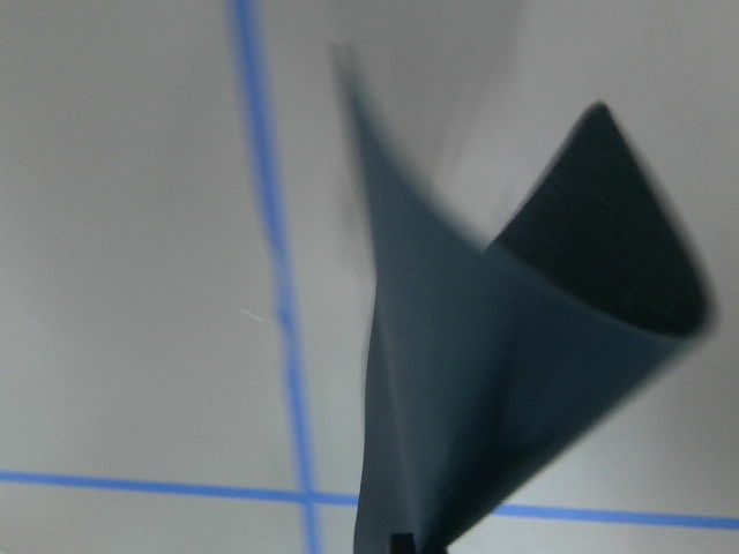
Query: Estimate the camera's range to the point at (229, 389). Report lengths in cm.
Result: About 36.3 cm.
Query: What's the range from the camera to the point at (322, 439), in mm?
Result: Looks like 379 mm.
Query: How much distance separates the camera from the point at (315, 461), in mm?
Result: I'd say 390 mm.
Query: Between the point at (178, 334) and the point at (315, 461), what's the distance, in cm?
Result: My estimate is 13.7 cm.
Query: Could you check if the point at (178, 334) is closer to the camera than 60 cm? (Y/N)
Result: Y.
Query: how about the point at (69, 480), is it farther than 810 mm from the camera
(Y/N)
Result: N.
